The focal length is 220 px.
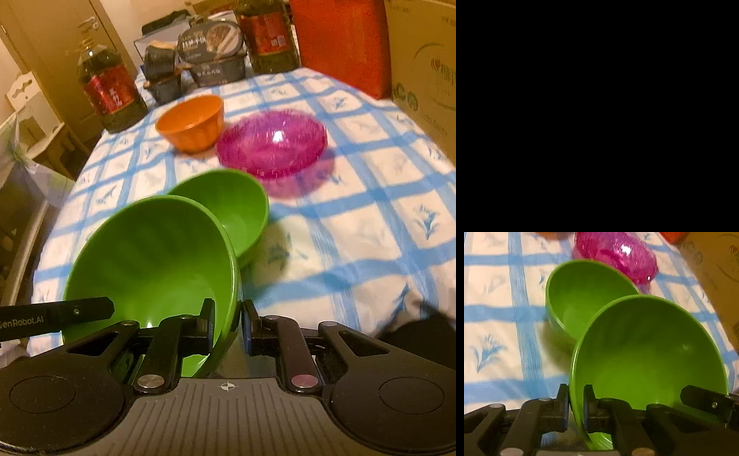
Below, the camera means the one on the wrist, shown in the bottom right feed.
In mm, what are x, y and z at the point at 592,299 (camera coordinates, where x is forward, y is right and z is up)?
(349, -14, 70)

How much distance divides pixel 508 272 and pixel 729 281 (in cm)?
53.4

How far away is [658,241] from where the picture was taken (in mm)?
622

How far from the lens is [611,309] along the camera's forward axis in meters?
0.165

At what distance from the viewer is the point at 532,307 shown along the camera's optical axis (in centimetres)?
32.7

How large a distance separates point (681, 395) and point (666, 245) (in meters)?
0.560

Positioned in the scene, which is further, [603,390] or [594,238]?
[594,238]

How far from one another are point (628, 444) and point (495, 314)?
28.8 centimetres

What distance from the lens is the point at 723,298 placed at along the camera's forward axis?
1.768 ft

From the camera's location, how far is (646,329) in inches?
7.82

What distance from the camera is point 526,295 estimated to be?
33.3 centimetres

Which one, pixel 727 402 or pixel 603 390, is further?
pixel 603 390

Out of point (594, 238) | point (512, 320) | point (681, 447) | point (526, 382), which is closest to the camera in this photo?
point (681, 447)

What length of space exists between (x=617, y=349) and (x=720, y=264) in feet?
1.680

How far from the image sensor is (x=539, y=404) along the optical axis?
9.9cm

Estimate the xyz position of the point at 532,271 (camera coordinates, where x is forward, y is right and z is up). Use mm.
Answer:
(360, -117, 126)

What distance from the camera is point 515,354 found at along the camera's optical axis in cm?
28.1

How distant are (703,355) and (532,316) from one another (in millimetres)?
240

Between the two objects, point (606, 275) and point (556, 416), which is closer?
point (556, 416)

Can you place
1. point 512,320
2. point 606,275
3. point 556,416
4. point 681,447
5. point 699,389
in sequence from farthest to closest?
point 606,275 > point 512,320 > point 699,389 > point 556,416 > point 681,447

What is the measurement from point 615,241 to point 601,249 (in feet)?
0.146

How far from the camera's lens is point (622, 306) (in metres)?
0.171

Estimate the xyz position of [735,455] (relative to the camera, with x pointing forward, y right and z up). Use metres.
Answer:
(0.056, 0.044, -0.035)
